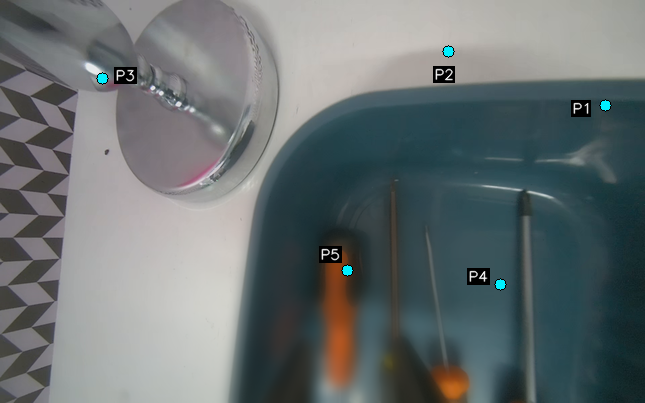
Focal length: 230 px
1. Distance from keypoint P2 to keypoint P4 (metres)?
0.132 m
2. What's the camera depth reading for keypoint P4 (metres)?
0.120 m
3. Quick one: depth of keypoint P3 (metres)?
0.128 m
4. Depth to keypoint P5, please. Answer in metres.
0.125 m
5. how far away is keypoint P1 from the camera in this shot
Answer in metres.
0.064 m
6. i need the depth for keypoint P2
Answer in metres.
0.140 m
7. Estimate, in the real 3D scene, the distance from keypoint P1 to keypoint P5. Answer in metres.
0.110 m
